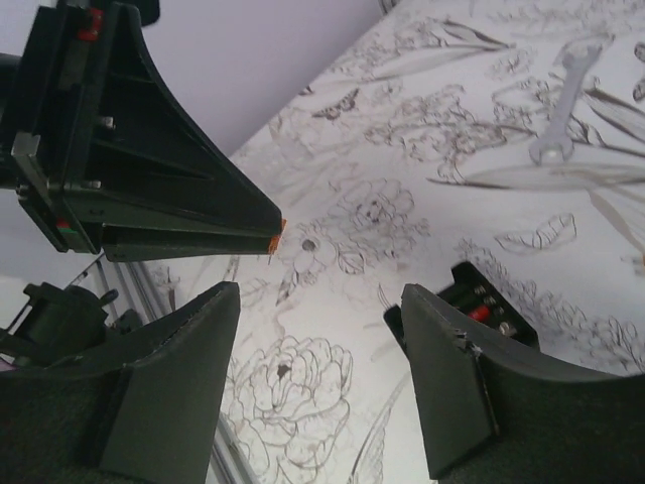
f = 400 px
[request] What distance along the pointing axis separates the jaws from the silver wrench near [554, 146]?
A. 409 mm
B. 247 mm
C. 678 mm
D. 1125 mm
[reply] B
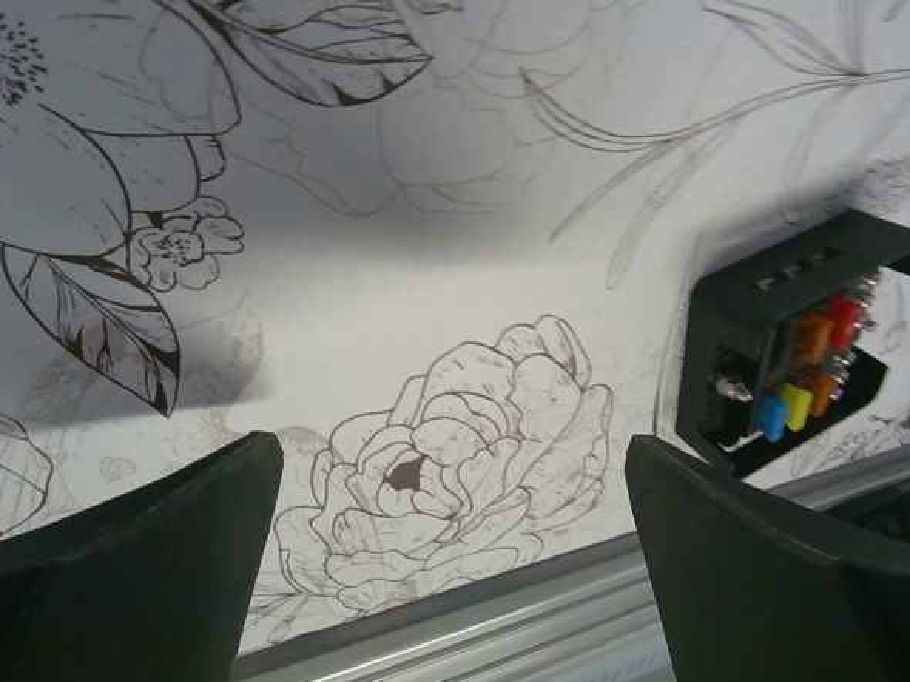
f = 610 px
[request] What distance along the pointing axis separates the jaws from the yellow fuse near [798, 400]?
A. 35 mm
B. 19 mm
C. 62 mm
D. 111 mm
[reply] C
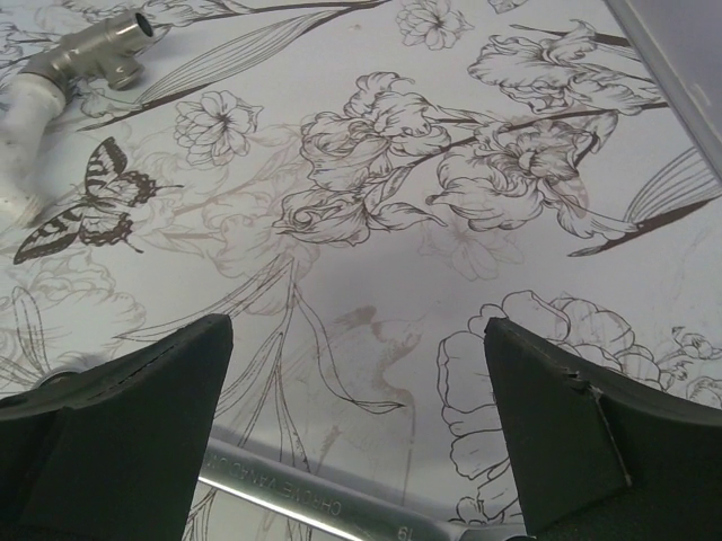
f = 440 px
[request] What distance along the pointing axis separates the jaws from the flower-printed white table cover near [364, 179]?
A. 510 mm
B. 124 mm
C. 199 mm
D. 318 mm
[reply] B
